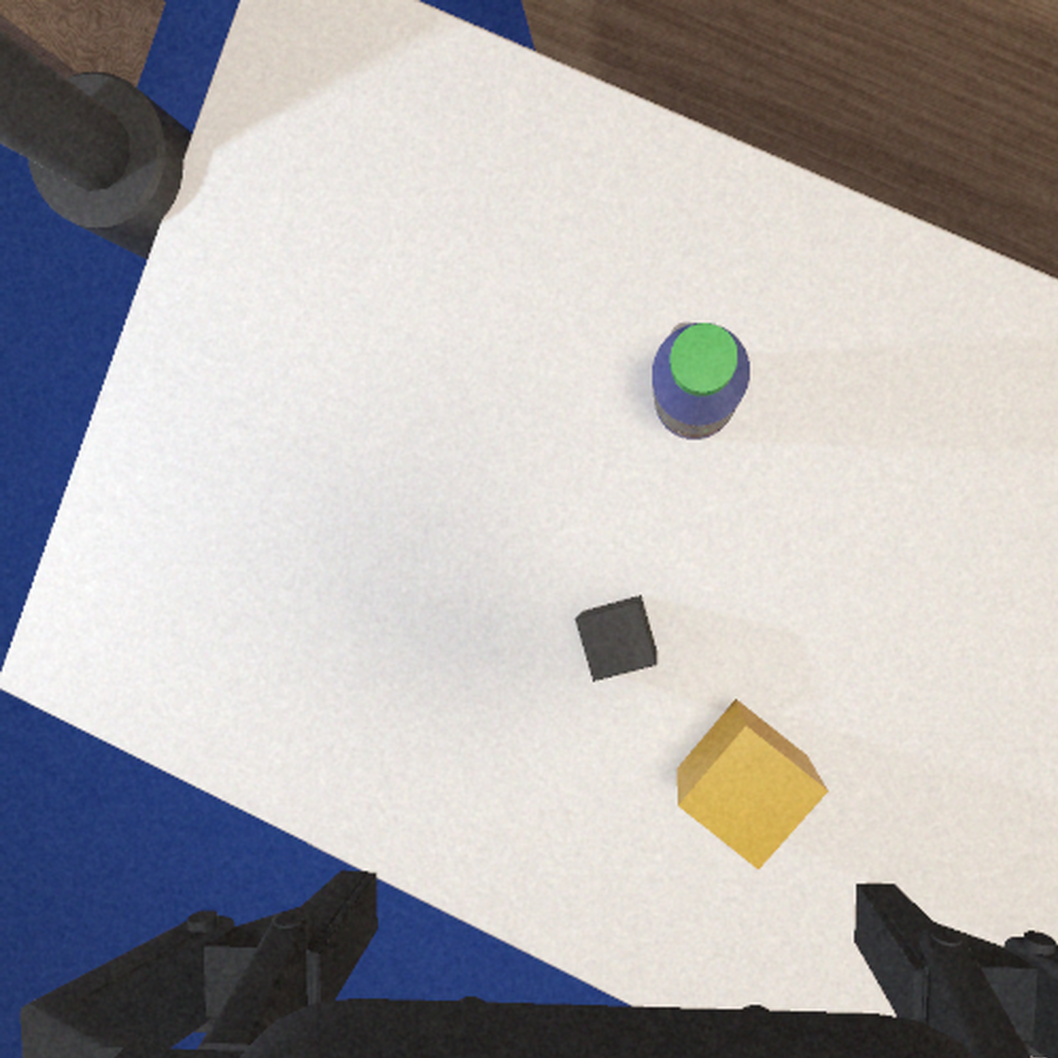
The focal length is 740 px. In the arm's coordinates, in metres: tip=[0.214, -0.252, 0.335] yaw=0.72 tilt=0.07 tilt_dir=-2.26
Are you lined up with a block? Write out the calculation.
Block: pixel (748, 785)
Going straight down, the gripper lands at: (649, 658)
Gap right in the picture ≈ 0.054 m
Gap up in the picture ≈ -0.064 m
Picture right, in the arm's axes = (cos(yaw), sin(yaw)) = (cos(0.72), sin(0.72)) = (0.752, 0.659)
Picture up, in the arm's axes = (-sin(yaw), cos(yaw)) = (-0.659, 0.752)
Move = gap right × picture right + gap up × picture up = 0.054 × (0.752, 0.659) + (-0.064) × (-0.659, 0.752) = (0.083, -0.013) m
New position = tip + move = (0.214, -0.252) + (0.083, -0.013) = (0.297, -0.265) m
Length of the move = √(0.083² + (-0.013)²) = 0.084 m
Lined up (within 0.02 m)? 0.084 ≥ 0.02, so no
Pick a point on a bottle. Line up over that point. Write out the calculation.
Bottle: pixel (700, 379)
Going straight down, the gripper lands at: (649, 658)
Gap right in the picture ≈ 0.023 m
Gap up in the picture ≈ 0.142 m
Picture right, in the arm's axes = (cos(yaw), sin(yaw)) = (cos(0.72), sin(0.72)) = (0.752, 0.659)
Picture up, in the arm's axes = (-sin(yaw), cos(yaw)) = (-0.659, 0.752)
Move = gap right × picture right + gap up × picture up = 0.023 × (0.752, 0.659) + 0.142 × (-0.659, 0.752) = (-0.076, 0.122) m
New position = tip + move = (0.214, -0.252) + (-0.076, 0.122) = (0.138, -0.130) m
Length of the move = √((-0.076)² + 0.122²) = 0.144 m
Lined up already (within 0.02 m)? 0.144 ≥ 0.02, so no
